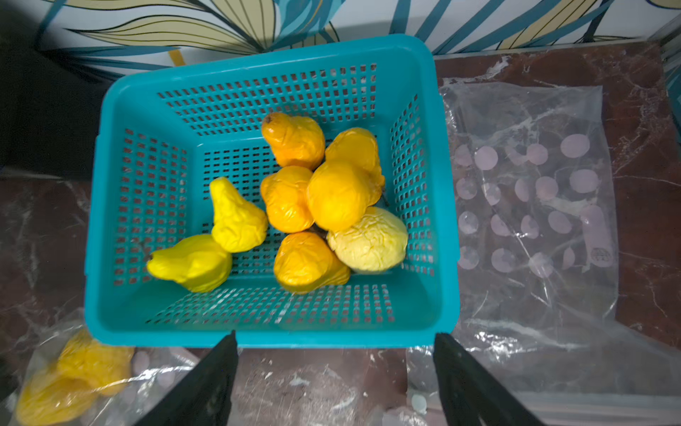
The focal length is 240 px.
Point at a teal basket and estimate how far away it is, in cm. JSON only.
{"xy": [181, 136], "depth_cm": 33.3}
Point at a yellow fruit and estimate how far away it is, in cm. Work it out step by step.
Position in the image: (308, 267)
Endpoints: (274, 269), (334, 255)
Apparent size = √((334 − 274)² + (269 − 255)²) = 62 px
Physical size ≈ 6.9 cm
Distance from the camera = focal length × physical size ÷ apparent size = 240 × 6.9 ÷ 62 = 26.7 cm
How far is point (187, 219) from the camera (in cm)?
33.6
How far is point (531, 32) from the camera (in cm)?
31.5
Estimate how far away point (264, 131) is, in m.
0.26
